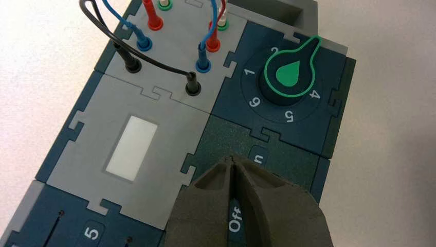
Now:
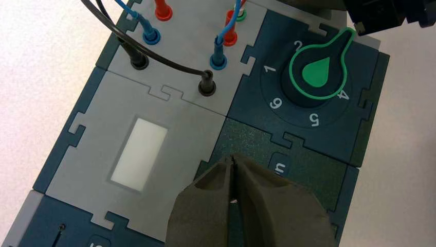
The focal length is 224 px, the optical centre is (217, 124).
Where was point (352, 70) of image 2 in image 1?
[323, 72]
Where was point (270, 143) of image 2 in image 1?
[250, 138]
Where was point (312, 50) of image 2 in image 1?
[284, 54]
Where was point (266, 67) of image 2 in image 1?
[246, 70]
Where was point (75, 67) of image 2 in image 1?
[75, 73]
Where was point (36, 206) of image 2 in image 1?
[38, 194]
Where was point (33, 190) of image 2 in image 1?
[35, 180]
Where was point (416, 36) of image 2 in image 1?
[388, 45]
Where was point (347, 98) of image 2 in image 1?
[319, 97]
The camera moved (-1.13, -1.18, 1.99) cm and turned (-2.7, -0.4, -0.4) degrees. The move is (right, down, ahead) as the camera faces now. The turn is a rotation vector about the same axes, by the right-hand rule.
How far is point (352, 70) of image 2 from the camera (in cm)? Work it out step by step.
In image 1: (323, 72)
Lens distortion: small
Without the rotation = (323, 72) rotated by (2.7, 0.4, 0.4) degrees = (327, 61)
Shift in x = 327 − 352 = -25 px
Pixels from centre = 327 − 217 = 110 px
Depth = (focal length × move right − pixels from centre × move ahead) ÷ shift = (224 × (-1.13) − 110 × 1.99) ÷ (-25) = (-253.12 − 218.9) ÷ (-25) = -472.02 ÷ (-25) = 18.9 cm
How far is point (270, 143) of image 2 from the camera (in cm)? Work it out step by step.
In image 1: (250, 138)
Lens distortion: small
Without the rotation = (250, 138) rotated by (2.7, 0.4, 0.4) degrees = (251, 128)
Shift in x = 251 − 270 = -19 px
Pixels from centre = 251 − 217 = 34 px
Depth = (focal length × move right − pixels from centre × move ahead) ÷ shift = (224 × (-1.13) − 34 × 1.99) ÷ (-19) = (-253.12 − 67.66) ÷ (-19) = -320.78 ÷ (-19) = 16.9 cm
